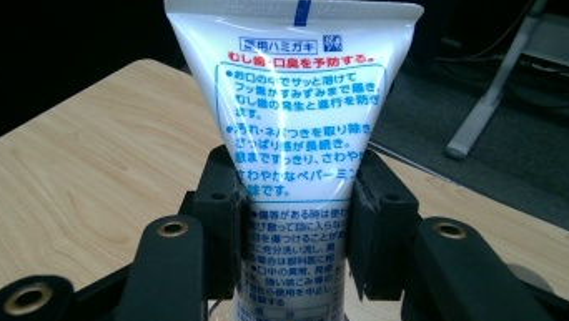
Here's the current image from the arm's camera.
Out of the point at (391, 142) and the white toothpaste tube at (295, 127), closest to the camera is the white toothpaste tube at (295, 127).
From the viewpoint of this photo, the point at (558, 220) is 114 cm away.
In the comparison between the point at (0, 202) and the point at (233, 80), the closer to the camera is the point at (233, 80).
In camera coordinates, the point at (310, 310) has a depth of 9 cm.
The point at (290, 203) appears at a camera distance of 8 cm.
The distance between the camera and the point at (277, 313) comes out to 9 cm.
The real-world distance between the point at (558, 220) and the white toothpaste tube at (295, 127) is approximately 135 cm.
